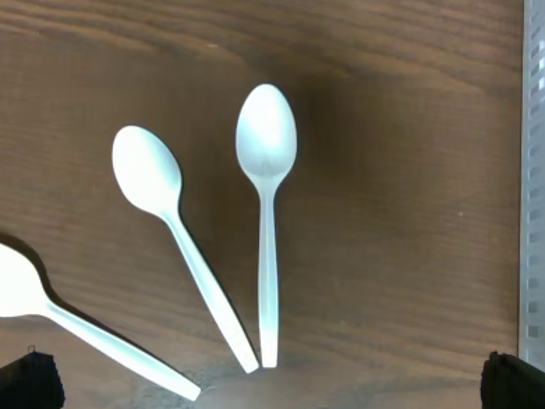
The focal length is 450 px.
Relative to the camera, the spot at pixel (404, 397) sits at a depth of 26cm.
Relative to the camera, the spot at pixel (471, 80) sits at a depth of 31cm.
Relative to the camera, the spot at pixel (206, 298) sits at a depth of 26cm.
